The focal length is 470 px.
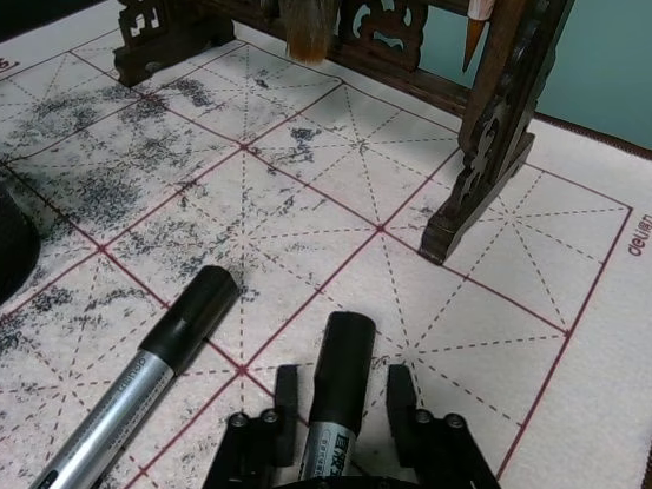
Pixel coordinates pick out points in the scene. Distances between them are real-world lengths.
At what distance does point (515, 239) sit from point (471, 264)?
0.03 metres

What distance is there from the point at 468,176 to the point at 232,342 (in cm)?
12.5

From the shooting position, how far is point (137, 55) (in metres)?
0.32

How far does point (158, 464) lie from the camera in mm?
167

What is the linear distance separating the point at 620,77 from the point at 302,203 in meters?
0.21

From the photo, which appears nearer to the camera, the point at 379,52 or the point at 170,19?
the point at 379,52

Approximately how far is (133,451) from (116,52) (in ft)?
0.88

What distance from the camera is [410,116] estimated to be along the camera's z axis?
30.7 cm

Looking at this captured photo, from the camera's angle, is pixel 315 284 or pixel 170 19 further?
pixel 170 19

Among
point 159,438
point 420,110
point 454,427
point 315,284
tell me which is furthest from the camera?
point 420,110

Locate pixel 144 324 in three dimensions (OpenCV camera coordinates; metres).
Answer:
(-0.080, 0.035, 0.203)

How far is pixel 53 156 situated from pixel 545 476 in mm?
300

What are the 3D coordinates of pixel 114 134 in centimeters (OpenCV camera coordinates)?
(-13.4, -7.0, 29.1)

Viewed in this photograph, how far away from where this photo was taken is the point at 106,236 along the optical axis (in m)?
0.23

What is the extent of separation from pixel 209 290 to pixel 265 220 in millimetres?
61

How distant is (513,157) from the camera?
0.804 feet

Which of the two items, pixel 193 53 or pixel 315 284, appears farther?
pixel 193 53

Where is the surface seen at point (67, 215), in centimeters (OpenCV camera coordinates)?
(-13.8, -1.6, 24.5)

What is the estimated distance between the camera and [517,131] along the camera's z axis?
210 millimetres

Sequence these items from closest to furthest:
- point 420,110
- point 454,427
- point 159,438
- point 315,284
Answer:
point 454,427 → point 159,438 → point 315,284 → point 420,110

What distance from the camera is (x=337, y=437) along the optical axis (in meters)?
0.16

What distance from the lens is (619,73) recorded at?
274mm

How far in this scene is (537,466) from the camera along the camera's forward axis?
168 mm
